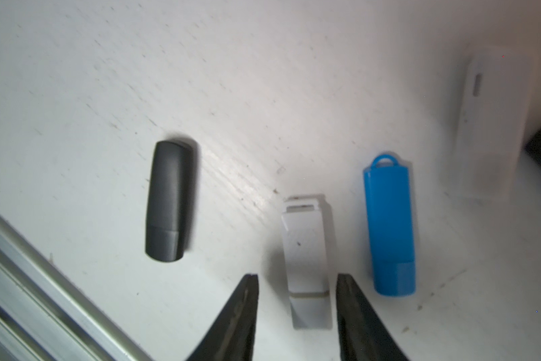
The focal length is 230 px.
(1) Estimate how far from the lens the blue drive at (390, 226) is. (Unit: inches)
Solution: 3.5 in
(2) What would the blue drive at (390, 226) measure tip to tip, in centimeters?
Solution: 5.5 cm
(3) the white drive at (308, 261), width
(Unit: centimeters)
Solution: 1.9 cm
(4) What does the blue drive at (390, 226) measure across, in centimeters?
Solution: 1.7 cm
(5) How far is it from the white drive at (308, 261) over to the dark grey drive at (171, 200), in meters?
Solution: 0.065 m
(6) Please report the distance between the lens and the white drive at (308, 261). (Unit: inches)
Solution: 3.8 in
